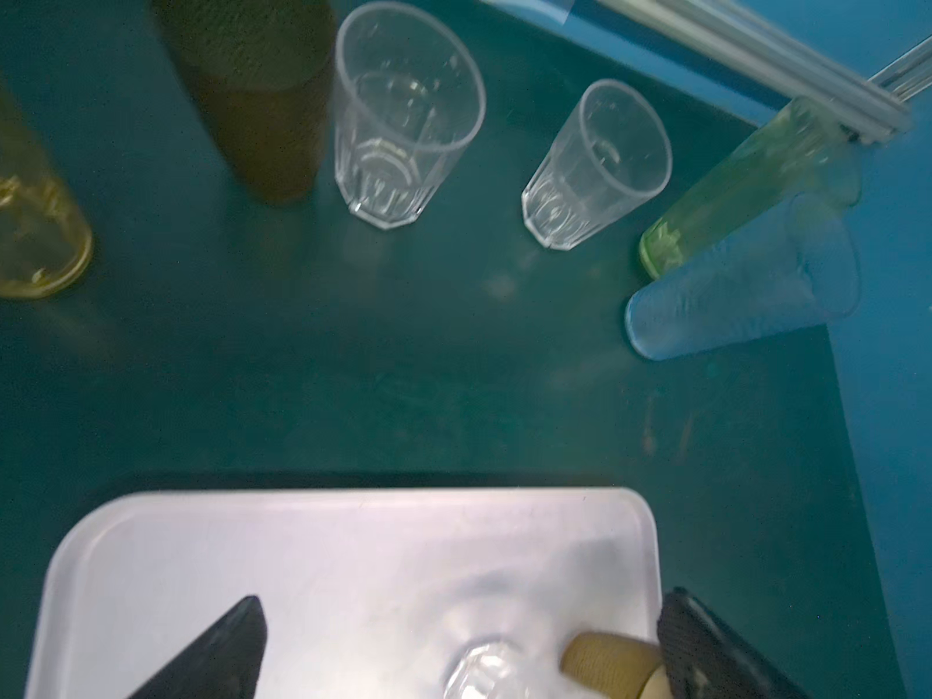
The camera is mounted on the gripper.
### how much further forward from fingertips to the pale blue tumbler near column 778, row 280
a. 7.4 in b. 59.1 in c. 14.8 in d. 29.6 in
a

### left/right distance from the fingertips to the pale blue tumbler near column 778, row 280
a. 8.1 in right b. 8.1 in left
a

